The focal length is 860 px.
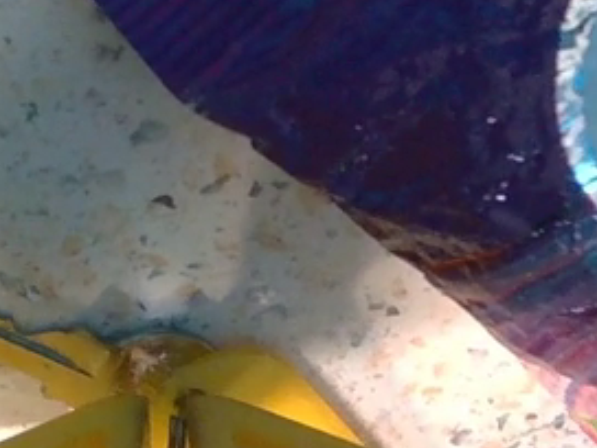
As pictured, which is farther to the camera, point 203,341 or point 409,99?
point 203,341

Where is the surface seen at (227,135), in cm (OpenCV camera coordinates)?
(-0.7, -0.9, 8.7)

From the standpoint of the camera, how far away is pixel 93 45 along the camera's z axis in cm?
7.7

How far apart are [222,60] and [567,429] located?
0.081 m

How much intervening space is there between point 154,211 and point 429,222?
0.093 ft

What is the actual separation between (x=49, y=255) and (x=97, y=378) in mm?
16

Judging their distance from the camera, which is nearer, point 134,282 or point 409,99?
point 409,99

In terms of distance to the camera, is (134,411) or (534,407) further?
(534,407)

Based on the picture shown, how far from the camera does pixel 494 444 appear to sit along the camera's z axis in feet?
0.407

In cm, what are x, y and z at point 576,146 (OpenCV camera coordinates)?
(2.2, -0.7, 7.3)

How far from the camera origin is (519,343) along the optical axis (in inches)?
3.53

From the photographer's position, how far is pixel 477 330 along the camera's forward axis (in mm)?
113

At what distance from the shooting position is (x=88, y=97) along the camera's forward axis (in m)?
0.080

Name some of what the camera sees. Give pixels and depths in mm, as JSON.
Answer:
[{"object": "purple snack packet", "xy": [483, 1], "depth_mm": 68}]

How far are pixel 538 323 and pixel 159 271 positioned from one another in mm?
38

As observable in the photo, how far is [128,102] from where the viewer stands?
81 mm

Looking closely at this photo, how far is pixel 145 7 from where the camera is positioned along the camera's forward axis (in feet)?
0.231

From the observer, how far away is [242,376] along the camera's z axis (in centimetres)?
10.0
